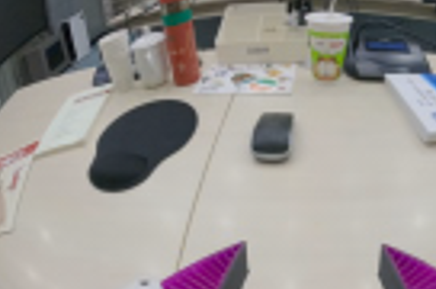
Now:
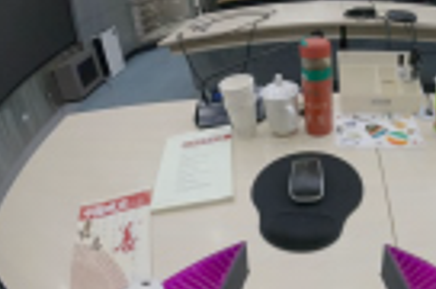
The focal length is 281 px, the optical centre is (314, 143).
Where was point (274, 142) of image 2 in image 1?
[141, 94]
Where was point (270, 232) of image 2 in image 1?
[92, 172]
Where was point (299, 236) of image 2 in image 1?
[108, 173]
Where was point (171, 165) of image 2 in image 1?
[59, 118]
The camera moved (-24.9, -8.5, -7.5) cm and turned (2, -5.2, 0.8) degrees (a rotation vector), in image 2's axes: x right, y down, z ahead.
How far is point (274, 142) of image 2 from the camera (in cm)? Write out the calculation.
In image 1: (141, 94)
Lens distortion: too large to triangulate
Depth ≈ 65.7 cm
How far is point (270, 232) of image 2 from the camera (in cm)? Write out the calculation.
In image 1: (92, 172)
Lens distortion: too large to triangulate
Depth ≈ 44.7 cm
